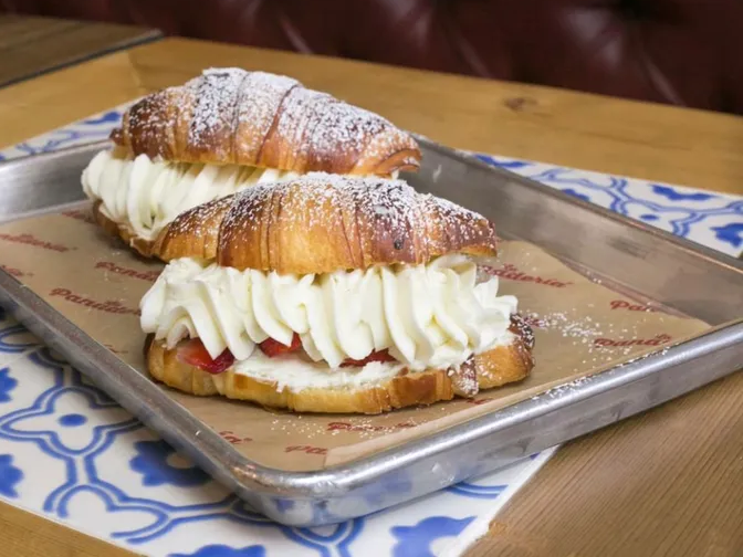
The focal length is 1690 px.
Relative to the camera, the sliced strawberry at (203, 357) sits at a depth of 64.4 cm.
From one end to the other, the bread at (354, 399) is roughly 13.7 cm.
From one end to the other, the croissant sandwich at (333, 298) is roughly 14.1 cm.
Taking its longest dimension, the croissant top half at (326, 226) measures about 12.8 cm.
